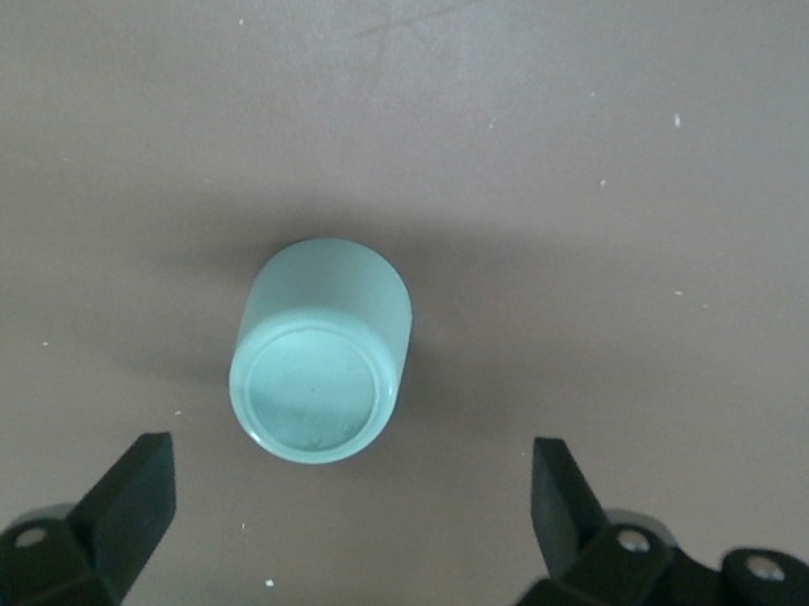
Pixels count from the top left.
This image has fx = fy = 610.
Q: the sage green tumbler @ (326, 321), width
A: 2.2 inches
